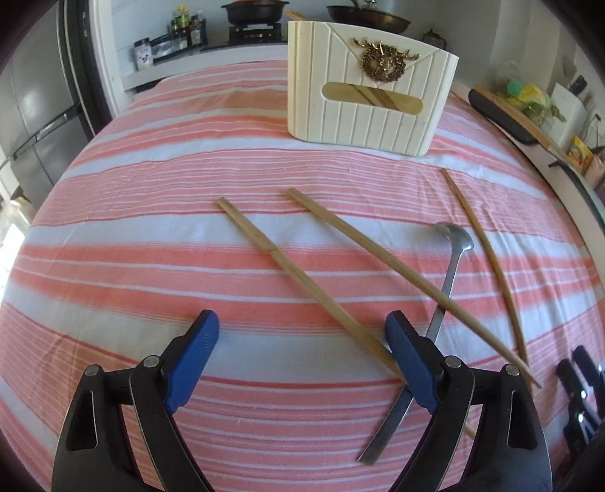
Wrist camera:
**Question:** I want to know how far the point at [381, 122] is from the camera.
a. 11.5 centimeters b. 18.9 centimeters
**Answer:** b.

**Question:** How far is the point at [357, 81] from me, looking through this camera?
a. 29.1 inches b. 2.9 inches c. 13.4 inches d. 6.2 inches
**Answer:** d.

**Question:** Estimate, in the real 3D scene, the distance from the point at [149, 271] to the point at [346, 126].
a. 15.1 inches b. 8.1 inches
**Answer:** b.

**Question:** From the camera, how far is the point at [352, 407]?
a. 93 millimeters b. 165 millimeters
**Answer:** a.

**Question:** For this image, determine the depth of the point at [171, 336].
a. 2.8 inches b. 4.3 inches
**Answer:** b.

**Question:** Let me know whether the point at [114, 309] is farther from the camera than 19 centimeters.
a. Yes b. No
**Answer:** b.

